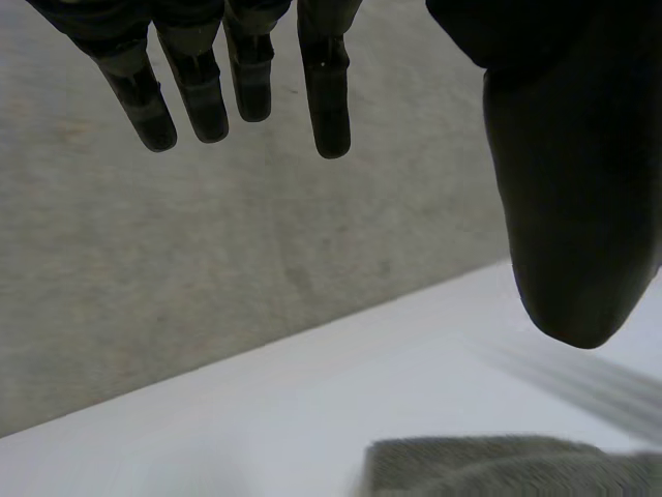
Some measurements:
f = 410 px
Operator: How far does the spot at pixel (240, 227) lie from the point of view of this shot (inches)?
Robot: 26.9in
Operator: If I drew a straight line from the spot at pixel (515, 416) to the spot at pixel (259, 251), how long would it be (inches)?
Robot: 17.9in
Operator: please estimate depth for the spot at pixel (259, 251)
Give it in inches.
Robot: 27.6in
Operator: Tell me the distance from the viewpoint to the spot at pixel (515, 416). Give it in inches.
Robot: 17.8in
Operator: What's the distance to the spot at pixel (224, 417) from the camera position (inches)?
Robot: 21.0in
